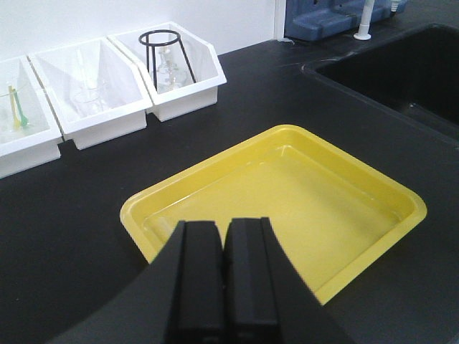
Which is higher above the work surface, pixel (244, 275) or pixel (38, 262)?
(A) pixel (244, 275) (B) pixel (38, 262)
A
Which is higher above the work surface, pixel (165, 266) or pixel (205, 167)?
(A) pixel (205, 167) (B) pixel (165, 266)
B
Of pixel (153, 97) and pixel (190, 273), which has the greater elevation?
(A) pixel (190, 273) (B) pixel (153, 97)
A
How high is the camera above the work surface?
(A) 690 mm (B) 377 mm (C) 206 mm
B
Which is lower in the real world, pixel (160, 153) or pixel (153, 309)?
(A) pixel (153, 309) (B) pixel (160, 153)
B
